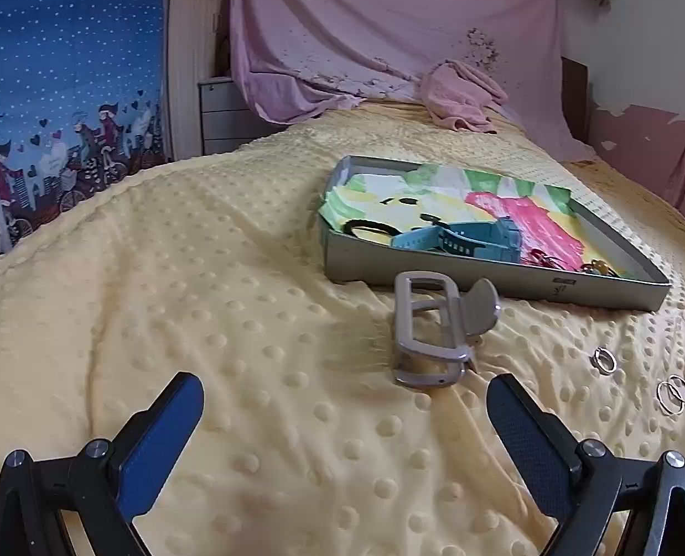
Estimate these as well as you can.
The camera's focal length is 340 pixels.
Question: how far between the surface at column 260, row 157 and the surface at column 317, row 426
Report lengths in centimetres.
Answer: It's about 43.7 centimetres.

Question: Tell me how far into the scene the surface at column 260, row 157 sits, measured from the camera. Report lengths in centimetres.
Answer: The depth is 48.1 centimetres.

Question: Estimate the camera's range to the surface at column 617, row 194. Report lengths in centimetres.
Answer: 86.5 centimetres from the camera.

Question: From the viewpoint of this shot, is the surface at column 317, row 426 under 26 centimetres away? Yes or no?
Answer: Yes

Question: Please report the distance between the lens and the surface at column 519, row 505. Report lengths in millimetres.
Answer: Roughly 108 millimetres.

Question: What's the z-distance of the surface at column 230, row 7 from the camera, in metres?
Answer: It's about 1.103 metres away.

